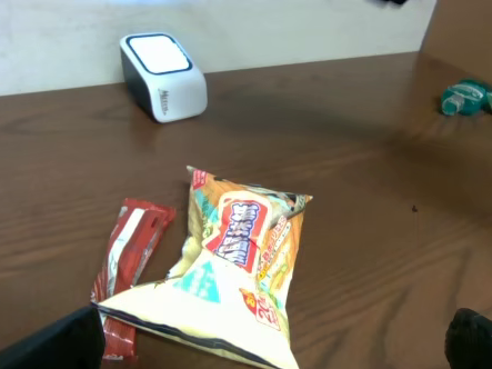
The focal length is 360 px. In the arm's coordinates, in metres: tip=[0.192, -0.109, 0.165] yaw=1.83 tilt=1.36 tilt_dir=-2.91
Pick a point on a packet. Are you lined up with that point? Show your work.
Packet: at (214, 307)
Where the gripper would land, going straight down: below the image
Error right in the image ≈ -0.021 m
Error up in the image ≈ 0.085 m
Image right, in the arm's axes = (cos(yaw), sin(yaw)) = (cos(1.83), sin(1.83)) = (-0.256, 0.967)
Image up, in the arm's axes = (-sin(yaw), cos(yaw)) = (-0.967, -0.256)
Move = error right × image right + error up × image up = -0.021 × (-0.256, 0.967) + 0.085 × (-0.967, -0.256) = (-0.077, -0.042) m
Goal = tip + move = (0.192, -0.109) + (-0.077, -0.042) = (0.115, -0.151) m
Length of the move = √((-0.077)² + (-0.042)²) = 0.088 m
Lined up (within 0.02 m)? 0.088 ≥ 0.02, so no
